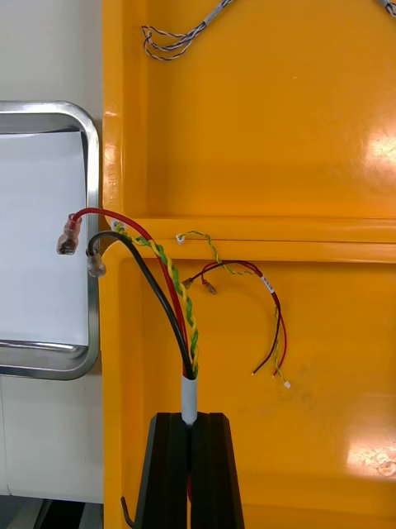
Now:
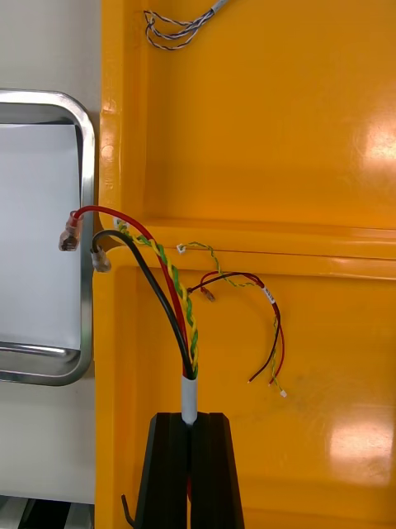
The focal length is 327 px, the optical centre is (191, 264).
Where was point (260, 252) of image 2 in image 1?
[255, 240]
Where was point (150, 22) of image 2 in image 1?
[147, 36]
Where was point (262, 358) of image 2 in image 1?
[265, 349]
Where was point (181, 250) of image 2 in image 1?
[180, 240]
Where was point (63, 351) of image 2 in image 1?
[72, 347]
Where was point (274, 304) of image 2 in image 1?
[273, 294]
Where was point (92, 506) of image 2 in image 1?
[102, 505]
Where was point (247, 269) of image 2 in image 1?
[244, 257]
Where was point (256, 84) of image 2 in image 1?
[248, 87]
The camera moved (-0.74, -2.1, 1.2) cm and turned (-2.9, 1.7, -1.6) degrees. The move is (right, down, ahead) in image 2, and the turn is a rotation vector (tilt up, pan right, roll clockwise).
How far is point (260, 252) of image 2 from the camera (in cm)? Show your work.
In image 1: (255, 240)
Lens distortion: small
With the camera's turn undone = (255, 240) rotated by (2.9, -1.7, 1.6) degrees = (246, 225)
Parallax in y = 225 − 252 = -27 px
Pixels from centre = 225 − 264 = -39 px
Depth = (focal length × move down − pixels from centre × move ahead) / parallax = (327 × (-2.1) − (-39) × 1.2) / (-27) = (-686.7 − (-46.8)) / (-27) = -639.9 / (-27) = 23.7 cm
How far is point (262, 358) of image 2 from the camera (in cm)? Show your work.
In image 1: (265, 349)
Lens distortion: small
With the camera's turn undone = (265, 349) rotated by (2.9, -1.7, 1.6) degrees = (252, 333)
Parallax in y = 333 − 358 = -25 px
Pixels from centre = 333 − 264 = 69 px
Depth = (focal length × move down − pixels from centre × move ahead) / parallax = (327 × (-2.1) − 69 × 1.2) / (-25) = (-686.7 − 82.8) / (-25) = -769.5 / (-25) = 30.8 cm
